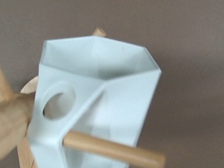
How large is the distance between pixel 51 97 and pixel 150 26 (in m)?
0.29

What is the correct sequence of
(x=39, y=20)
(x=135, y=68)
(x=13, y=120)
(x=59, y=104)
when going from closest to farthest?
1. (x=13, y=120)
2. (x=59, y=104)
3. (x=135, y=68)
4. (x=39, y=20)

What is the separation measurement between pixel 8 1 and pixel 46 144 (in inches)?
12.36

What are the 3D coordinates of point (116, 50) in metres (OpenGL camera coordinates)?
(0.004, 0.023, -0.208)

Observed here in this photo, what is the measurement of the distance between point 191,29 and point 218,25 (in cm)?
4.4

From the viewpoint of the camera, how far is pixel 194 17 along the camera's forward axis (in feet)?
1.43

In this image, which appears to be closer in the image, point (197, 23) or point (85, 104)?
point (85, 104)

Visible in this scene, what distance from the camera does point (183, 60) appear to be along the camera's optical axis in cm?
43.6

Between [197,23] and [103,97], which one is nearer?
[103,97]

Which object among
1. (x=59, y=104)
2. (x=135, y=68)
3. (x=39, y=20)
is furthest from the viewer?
(x=39, y=20)

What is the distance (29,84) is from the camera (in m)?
0.41

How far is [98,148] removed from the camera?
0.16 metres

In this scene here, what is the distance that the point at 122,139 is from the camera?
0.18m

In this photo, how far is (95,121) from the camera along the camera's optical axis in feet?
0.57

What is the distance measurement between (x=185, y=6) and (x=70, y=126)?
33.4 centimetres

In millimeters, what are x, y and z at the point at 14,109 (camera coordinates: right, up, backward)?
(-49, -13, -155)

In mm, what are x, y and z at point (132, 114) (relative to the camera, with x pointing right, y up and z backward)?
(13, -19, -184)

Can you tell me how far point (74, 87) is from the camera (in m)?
0.17

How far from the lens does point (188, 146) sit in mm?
440

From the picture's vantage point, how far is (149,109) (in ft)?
1.43

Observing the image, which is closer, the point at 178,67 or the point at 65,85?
the point at 65,85

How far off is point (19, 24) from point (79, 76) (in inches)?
11.14

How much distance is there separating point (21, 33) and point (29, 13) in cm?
3.0
